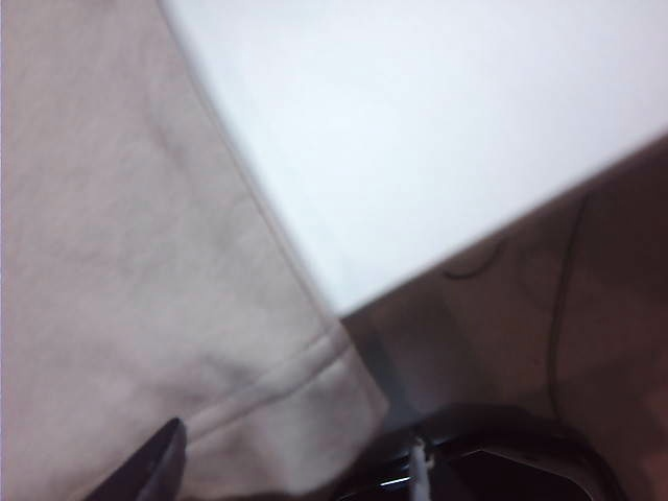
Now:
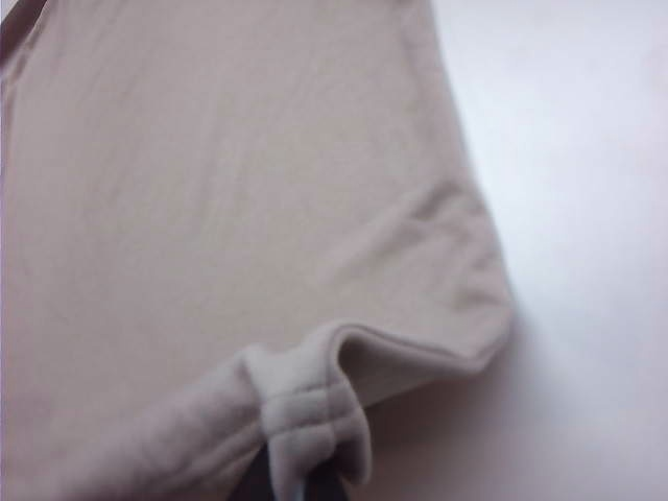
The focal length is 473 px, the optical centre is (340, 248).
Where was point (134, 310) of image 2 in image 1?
out of view
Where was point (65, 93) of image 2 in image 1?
out of view
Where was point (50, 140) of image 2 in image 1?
out of view
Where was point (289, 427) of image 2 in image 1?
moved
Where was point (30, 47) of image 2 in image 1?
out of view
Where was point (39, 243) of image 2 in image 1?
out of view
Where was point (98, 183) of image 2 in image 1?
out of view
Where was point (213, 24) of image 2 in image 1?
out of view
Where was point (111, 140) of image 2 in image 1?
out of view
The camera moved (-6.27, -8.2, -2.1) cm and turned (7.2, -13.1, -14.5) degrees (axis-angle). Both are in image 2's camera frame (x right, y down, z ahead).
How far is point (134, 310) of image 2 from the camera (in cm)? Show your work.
Match in image 1: out of view, so can't triangulate
Depth ~ 30.2 cm
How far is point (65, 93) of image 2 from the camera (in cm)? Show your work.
Match in image 1: out of view, so can't triangulate
Depth ~ 46.2 cm
